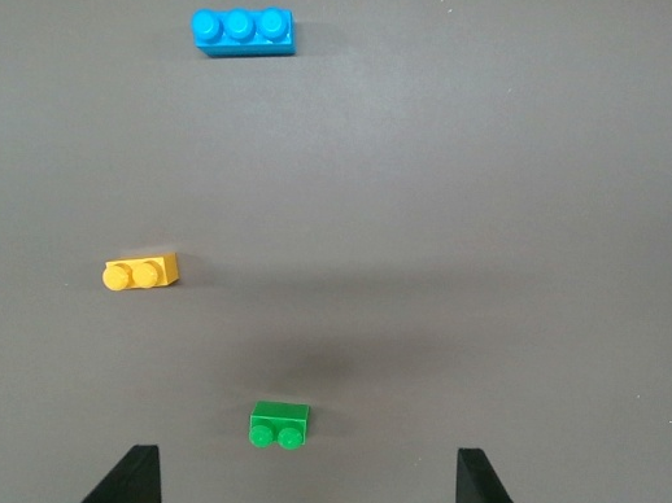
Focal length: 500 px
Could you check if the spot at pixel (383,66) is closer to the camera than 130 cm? Yes.
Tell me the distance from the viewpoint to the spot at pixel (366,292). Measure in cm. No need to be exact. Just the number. 57
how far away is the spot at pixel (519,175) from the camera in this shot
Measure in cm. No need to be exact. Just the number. 55
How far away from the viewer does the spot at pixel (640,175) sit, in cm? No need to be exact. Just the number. 54
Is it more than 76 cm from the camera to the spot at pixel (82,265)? No.
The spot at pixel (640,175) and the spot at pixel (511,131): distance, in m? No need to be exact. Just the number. 0.15
